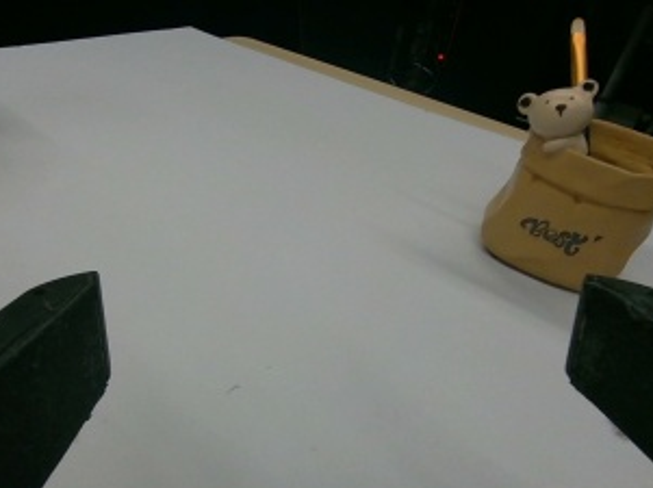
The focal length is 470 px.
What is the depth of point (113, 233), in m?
0.277
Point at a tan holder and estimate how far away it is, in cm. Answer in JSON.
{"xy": [571, 211], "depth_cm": 24.3}
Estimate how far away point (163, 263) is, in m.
0.259
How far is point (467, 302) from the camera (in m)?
0.253
